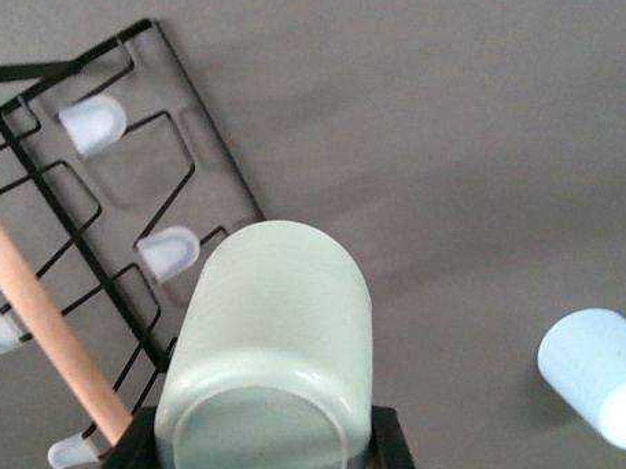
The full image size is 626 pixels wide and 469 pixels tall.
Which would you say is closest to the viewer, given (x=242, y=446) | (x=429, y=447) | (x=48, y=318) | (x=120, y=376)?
(x=242, y=446)

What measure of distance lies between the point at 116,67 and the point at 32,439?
0.323 metres

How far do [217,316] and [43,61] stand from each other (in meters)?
0.285

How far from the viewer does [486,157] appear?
37.7 cm

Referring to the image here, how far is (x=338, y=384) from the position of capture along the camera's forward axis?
12.8cm

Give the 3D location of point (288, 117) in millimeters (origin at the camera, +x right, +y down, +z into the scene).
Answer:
(-17, -80, 364)

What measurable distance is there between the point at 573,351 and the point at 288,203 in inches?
9.22

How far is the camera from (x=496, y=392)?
439 millimetres

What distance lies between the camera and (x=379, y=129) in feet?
1.209

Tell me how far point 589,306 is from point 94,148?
375mm

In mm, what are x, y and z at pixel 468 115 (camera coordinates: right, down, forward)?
(105, -80, 367)

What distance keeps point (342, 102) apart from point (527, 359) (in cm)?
25.3

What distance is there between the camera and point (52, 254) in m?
0.390

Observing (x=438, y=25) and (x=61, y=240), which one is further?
(x=61, y=240)

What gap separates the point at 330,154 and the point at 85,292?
0.703 ft

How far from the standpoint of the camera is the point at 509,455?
0.460 metres

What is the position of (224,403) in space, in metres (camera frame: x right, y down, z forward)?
(-0.021, 0.041, 0.126)

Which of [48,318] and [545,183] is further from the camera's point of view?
[545,183]

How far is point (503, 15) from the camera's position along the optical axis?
348 mm

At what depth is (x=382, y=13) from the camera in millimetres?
345

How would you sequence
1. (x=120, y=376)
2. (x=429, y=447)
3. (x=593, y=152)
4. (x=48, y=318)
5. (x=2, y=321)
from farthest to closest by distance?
(x=429, y=447), (x=120, y=376), (x=593, y=152), (x=2, y=321), (x=48, y=318)

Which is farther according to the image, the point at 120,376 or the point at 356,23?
the point at 120,376

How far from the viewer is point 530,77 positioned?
361 millimetres
